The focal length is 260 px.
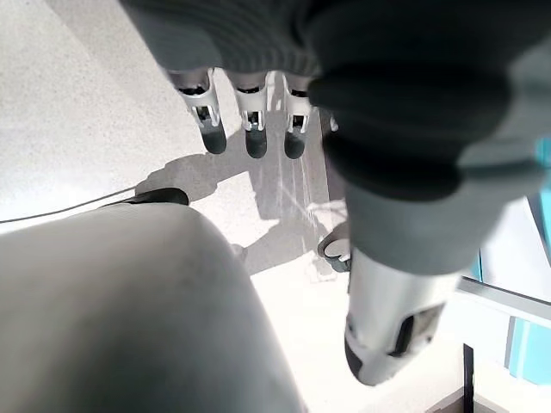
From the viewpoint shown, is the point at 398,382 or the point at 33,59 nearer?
the point at 33,59

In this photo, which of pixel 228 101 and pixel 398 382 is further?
pixel 398 382

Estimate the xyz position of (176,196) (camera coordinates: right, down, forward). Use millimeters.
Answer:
(-215, -70, 608)

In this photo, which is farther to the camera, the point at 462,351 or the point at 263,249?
the point at 462,351

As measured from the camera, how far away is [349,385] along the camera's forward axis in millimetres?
857

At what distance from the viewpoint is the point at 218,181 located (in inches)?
25.87

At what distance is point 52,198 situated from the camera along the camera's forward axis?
531 millimetres

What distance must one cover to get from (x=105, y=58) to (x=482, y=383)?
1.667 metres

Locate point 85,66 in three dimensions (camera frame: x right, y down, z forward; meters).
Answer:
(-0.373, -0.324, 0.540)

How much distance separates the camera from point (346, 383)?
2.796 ft

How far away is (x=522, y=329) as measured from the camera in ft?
1.437

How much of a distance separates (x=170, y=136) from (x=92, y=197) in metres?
0.210

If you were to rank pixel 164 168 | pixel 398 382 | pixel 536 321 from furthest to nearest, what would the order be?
pixel 398 382 > pixel 164 168 > pixel 536 321

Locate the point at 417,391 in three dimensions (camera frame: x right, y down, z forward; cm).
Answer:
(54.7, 60.9, 97.8)

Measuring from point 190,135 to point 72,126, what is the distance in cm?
22.8

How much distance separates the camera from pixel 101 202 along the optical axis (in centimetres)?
56.9

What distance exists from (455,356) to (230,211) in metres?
1.072

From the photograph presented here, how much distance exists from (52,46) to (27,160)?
22.7 centimetres

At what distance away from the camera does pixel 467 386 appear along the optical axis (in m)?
1.094

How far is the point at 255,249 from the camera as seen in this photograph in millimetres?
706

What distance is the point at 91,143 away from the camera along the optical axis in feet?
1.814

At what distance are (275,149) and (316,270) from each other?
0.368 meters

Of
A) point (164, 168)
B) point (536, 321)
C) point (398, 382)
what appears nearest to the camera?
point (536, 321)
